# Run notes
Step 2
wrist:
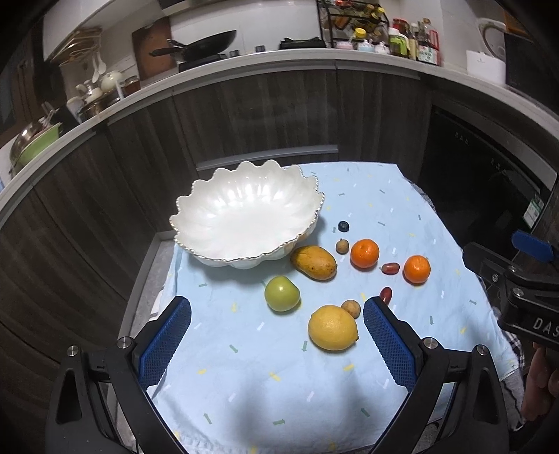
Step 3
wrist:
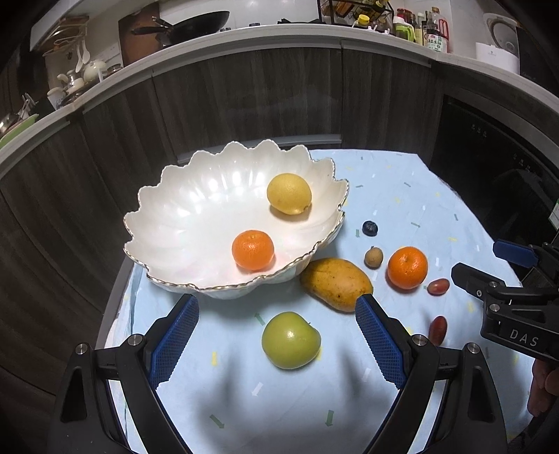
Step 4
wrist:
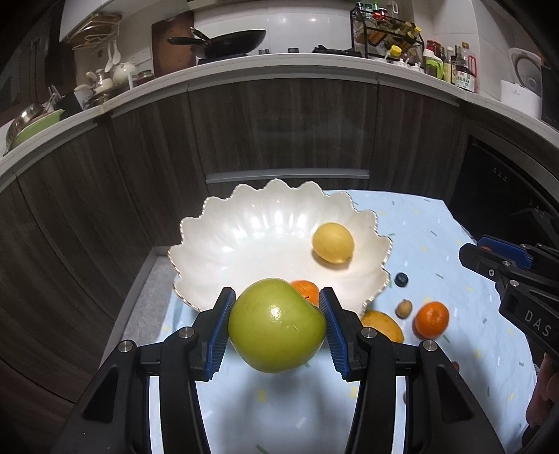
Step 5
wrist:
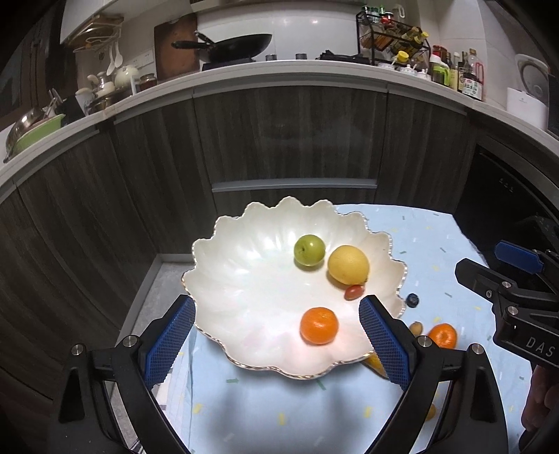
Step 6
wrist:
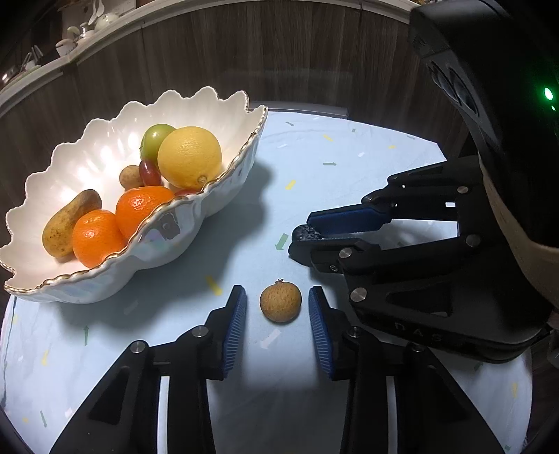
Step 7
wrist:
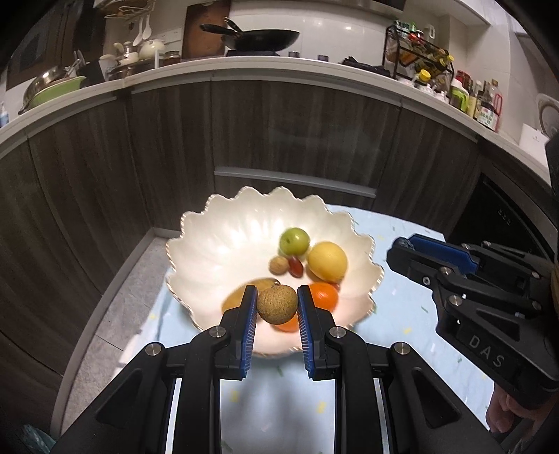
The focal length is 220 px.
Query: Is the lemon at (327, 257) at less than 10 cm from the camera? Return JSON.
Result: {"result": false}
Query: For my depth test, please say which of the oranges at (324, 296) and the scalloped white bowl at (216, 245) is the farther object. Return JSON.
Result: {"result": "scalloped white bowl"}
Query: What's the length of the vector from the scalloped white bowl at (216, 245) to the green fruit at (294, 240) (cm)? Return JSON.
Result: {"result_cm": 12.1}
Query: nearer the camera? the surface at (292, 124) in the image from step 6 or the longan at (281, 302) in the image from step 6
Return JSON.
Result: {"result": "longan at (281, 302) in the image from step 6"}
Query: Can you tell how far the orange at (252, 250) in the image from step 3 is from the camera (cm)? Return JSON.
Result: {"result_cm": 21.4}
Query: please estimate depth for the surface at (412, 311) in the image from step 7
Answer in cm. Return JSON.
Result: {"result_cm": 28.1}
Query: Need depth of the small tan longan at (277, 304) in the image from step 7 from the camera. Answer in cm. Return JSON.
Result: {"result_cm": 10.6}
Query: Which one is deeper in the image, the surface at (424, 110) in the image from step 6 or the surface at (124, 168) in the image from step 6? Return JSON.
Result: {"result": "surface at (424, 110) in the image from step 6"}
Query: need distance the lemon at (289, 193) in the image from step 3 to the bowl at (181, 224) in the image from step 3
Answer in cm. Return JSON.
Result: {"result_cm": 16.3}
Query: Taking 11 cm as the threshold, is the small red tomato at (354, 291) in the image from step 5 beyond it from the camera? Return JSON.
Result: {"result": true}
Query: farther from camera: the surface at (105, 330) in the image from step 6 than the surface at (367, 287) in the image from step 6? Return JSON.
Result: {"result": true}
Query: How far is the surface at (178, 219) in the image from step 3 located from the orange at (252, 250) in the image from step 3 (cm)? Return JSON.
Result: {"result_cm": 15.5}
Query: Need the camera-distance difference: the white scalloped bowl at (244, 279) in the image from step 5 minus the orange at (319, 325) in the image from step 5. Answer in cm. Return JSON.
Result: {"result_cm": 9.8}
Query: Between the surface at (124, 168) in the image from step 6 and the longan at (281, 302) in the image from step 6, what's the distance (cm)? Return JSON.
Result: {"result_cm": 18.9}
